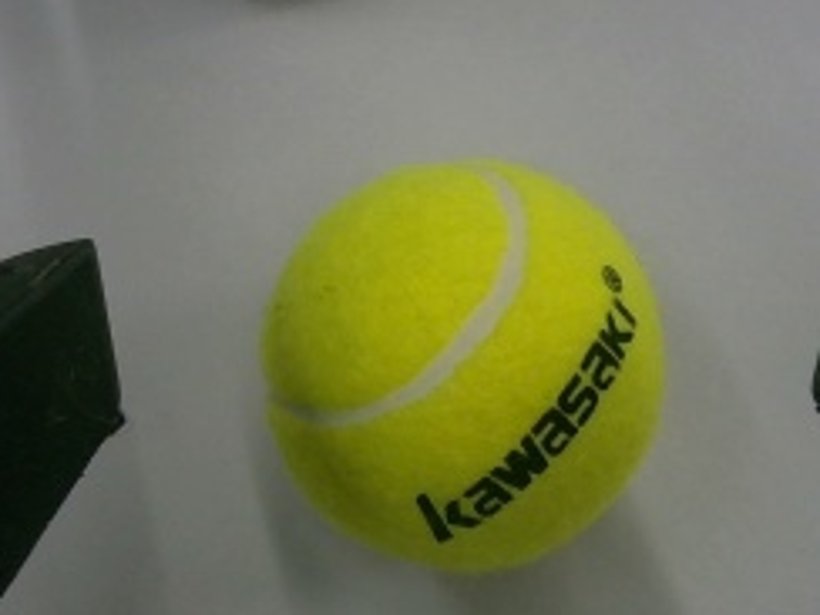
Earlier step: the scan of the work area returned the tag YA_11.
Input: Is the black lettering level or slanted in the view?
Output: Slanted, rising to the right
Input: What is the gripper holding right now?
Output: Nothing
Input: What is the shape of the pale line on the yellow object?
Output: A smooth curve
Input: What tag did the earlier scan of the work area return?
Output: The earlier scan returned the tag YA_11.
Input: Ignore everything else; how wide is the tennis ball near (465,364)? Answer in a sentence.
Output: The width across the tennis ball near (465,364) works out to 0.060 m.
